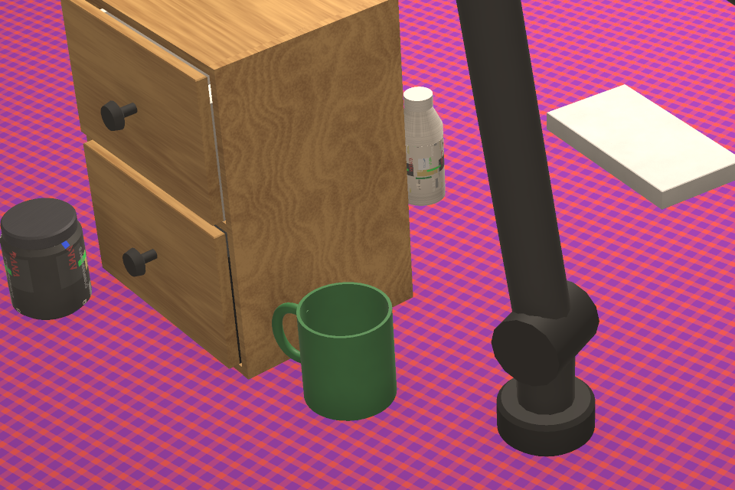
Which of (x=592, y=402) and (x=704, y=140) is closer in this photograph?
(x=592, y=402)

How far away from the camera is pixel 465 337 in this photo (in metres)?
1.830

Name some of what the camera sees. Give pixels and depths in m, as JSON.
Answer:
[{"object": "bottle", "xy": [423, 148], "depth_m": 1.988}, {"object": "box", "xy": [643, 145], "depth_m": 2.059}]

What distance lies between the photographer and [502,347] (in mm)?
1640

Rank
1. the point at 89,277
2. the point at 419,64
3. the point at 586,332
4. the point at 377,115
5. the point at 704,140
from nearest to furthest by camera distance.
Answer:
1. the point at 586,332
2. the point at 377,115
3. the point at 89,277
4. the point at 704,140
5. the point at 419,64

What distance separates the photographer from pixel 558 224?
6.504ft

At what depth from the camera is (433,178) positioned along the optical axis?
201.1cm

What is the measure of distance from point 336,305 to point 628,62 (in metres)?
0.657

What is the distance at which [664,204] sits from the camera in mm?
1993

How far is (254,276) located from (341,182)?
0.386 feet

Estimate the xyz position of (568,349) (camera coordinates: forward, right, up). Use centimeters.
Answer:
(162.2, 16.9, -8.8)

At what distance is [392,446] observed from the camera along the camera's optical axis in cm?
170.1

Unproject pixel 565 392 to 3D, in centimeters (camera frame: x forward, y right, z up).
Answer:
(166.4, 17.0, -12.7)

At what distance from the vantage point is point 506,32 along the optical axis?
4.912ft

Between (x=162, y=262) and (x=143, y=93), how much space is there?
7.32 inches

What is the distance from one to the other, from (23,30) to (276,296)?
31.41 inches

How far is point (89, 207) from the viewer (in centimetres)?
206.0

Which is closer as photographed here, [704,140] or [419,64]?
[704,140]
